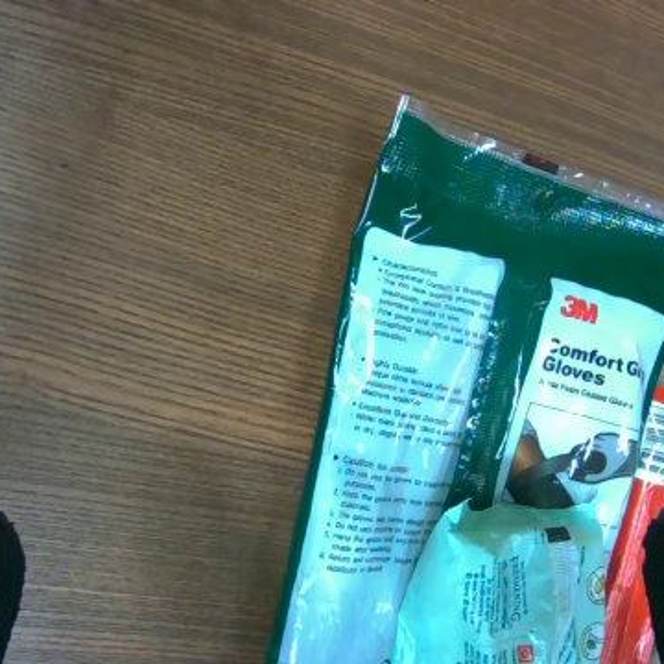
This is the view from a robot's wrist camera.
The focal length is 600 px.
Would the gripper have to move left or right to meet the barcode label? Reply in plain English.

The barcode label lies to the gripper's right.

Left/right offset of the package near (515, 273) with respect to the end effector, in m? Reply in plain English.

Measured sideways from the fingers, the position of the package near (515, 273) is 0.063 meters to the right.

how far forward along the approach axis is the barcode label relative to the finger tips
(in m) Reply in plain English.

In the gripper's forward direction, the gap from the tips to the barcode label measures 0.128 meters.

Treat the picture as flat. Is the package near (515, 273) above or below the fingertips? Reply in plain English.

In the picture, the package near (515, 273) is above the fingertips.

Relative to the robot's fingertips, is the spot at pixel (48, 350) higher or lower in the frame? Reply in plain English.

In the frame, the spot at pixel (48, 350) appears higher than the robot's fingertips.

